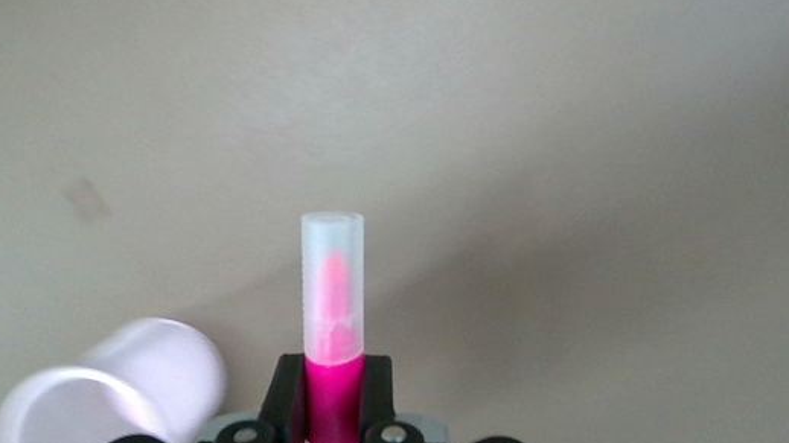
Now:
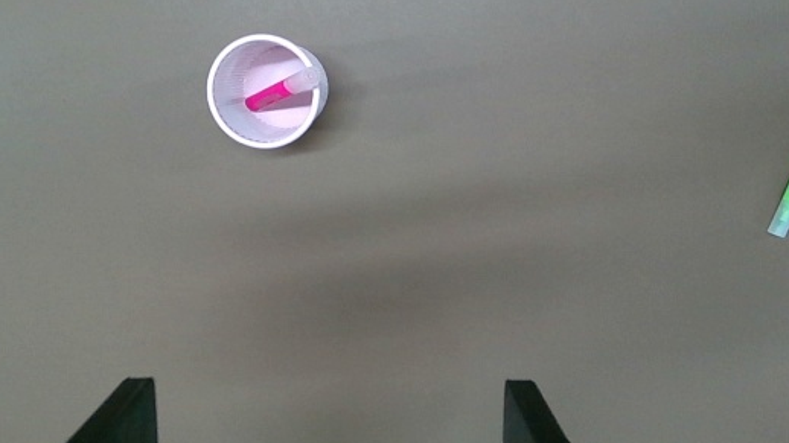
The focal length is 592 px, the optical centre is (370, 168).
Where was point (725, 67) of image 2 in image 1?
[757, 158]
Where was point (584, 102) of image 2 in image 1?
[570, 272]
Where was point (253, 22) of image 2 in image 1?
[96, 306]
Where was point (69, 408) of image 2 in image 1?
out of view
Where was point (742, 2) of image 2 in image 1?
[742, 62]
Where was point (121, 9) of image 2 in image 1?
out of view
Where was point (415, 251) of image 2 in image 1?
out of view
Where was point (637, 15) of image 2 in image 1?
[598, 131]
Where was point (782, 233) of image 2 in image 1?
out of view
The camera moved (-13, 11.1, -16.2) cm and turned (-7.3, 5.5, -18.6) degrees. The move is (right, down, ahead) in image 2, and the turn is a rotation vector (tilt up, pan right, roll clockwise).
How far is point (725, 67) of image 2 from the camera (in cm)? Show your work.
Match in image 1: (757, 158)
Lens distortion: small
Without the rotation = (757, 158) rotated by (7.3, -5.5, 18.6) degrees = (676, 195)
Parallax in y = 195 - 67 = 128 px
Pixels from centre = 195 - 168 = 27 px
Depth = (focal length * move down - pixels from centre * move ahead) / parallax = (592 * 11.1 - 27 * (-16.2)) / 128 = (6571.2 - (-437.4)) / 128 = 7008.6 / 128 = 54.8 cm
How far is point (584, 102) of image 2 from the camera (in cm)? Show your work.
Match in image 1: (570, 272)
Lens distortion: small
Without the rotation = (570, 272) rotated by (7.3, -5.5, 18.6) degrees = (477, 242)
Parallax in y = 242 - 102 = 140 px
Pixels from centre = 242 - 168 = 74 px
Depth = (focal length * move down - pixels from centre * move ahead) / parallax = (592 * 11.1 - 74 * (-16.2)) / 140 = (6571.2 - (-1198.8)) / 140 = 7770 / 140 = 55.5 cm
